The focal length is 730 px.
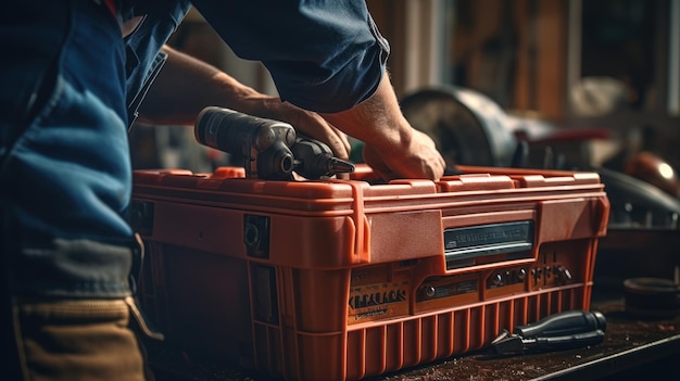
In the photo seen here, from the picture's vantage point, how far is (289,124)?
0.97 metres

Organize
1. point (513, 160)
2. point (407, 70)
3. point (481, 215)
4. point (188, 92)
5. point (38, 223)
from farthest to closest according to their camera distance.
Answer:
point (407, 70) → point (513, 160) → point (188, 92) → point (481, 215) → point (38, 223)

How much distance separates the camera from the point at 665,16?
3326 mm

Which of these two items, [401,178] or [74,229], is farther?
[401,178]

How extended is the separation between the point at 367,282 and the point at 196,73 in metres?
0.47

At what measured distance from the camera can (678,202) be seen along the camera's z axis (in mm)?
1700

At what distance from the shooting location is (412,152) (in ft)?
3.35

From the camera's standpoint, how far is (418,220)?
86 cm

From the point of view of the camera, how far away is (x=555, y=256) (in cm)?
107

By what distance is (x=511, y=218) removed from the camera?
0.98 metres

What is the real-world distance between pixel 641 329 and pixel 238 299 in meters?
0.63

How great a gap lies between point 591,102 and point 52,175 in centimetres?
355

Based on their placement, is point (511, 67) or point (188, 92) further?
point (511, 67)

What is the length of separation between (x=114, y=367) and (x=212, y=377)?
247mm

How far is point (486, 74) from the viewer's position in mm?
4223

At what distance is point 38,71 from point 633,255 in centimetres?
113

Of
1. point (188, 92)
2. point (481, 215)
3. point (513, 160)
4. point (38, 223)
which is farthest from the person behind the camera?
point (513, 160)

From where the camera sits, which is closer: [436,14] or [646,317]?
[646,317]

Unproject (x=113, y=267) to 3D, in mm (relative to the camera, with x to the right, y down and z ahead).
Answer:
(-205, 70, 659)

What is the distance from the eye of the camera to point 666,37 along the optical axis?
3314 millimetres

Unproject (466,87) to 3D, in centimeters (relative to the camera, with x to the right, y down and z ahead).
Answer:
(73, -60, 423)

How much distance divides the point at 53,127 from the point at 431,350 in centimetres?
54

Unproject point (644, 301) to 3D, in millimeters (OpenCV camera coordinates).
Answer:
(492, 179, 1177)
